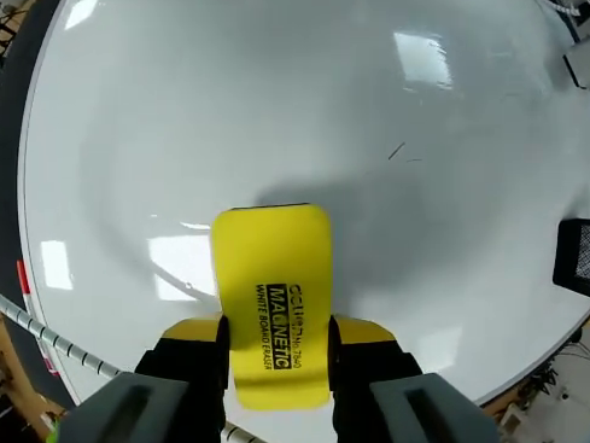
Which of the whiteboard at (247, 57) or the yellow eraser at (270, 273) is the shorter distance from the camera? yellow eraser
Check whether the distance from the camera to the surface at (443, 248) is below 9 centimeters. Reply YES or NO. NO.
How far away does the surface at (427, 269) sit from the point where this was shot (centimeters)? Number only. 15.7
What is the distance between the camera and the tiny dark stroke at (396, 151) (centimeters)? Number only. 15.1
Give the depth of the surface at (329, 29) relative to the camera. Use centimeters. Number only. 14.2
